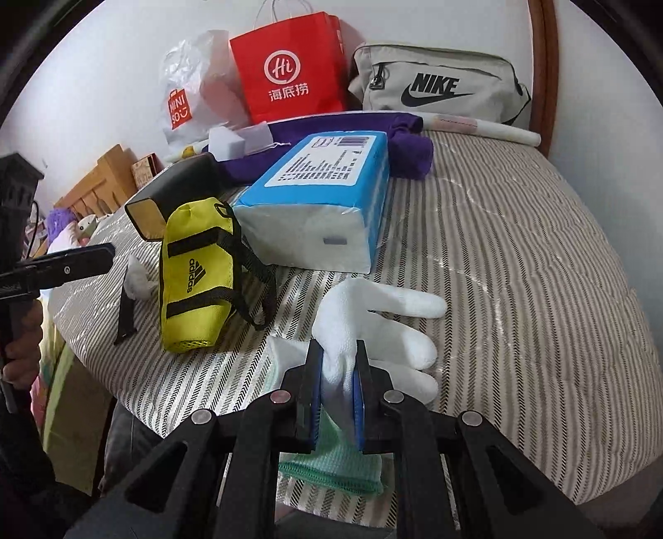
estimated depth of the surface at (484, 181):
25 centimeters.
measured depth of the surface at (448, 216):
21 centimeters.
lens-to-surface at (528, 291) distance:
15 centimeters.
